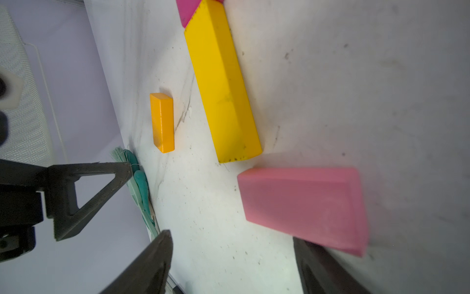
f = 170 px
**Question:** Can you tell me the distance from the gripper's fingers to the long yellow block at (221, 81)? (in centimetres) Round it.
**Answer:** 9 centimetres

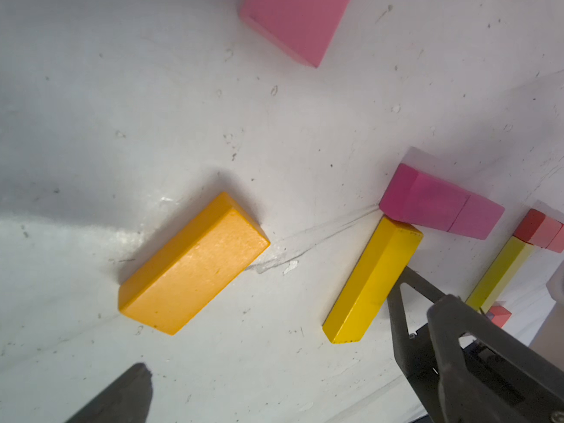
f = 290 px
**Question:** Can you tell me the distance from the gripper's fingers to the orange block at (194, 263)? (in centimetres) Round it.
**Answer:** 6 centimetres

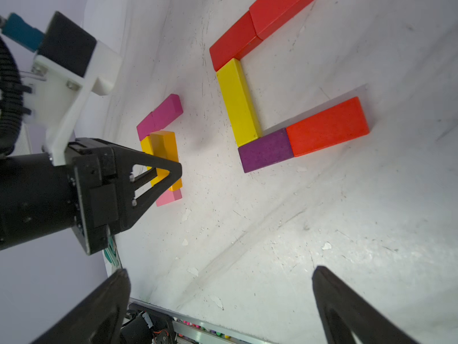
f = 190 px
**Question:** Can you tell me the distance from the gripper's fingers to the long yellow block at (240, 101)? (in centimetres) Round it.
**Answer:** 17 centimetres

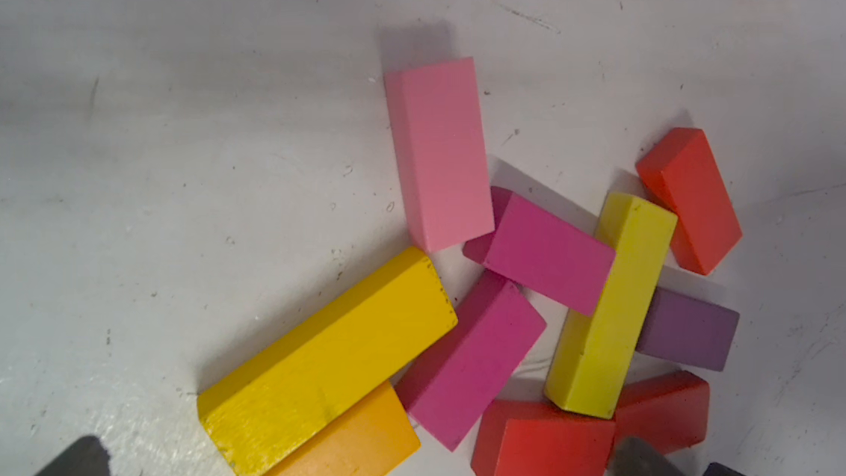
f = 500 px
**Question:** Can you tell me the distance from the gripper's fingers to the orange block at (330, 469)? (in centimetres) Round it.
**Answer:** 9 centimetres

